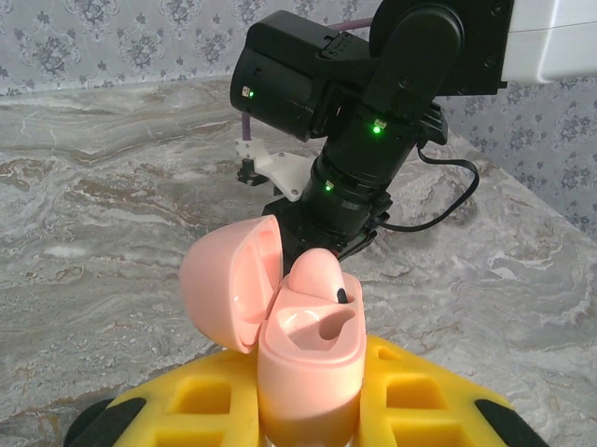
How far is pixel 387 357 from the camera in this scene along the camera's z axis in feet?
0.259

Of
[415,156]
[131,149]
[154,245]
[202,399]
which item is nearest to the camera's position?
[202,399]

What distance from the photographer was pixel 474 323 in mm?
408

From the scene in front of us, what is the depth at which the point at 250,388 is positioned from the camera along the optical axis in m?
0.065

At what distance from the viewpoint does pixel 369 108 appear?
0.218 meters

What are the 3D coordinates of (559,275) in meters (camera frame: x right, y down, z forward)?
(0.355, 0.071, 0.502)

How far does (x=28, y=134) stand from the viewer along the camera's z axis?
418 millimetres

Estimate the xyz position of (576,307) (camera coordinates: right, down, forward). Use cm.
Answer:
(35.5, 10.9, 46.9)

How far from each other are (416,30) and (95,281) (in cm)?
31.8

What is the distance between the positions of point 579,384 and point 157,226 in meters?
0.482

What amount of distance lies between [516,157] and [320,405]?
0.788m

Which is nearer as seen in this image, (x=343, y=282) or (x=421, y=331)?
(x=343, y=282)

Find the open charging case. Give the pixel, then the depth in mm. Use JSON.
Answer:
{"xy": [308, 369], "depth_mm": 60}

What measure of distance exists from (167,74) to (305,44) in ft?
1.479

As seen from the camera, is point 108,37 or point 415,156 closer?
point 108,37

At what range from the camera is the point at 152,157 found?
44.5 centimetres

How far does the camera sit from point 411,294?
412 millimetres

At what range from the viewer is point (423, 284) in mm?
426
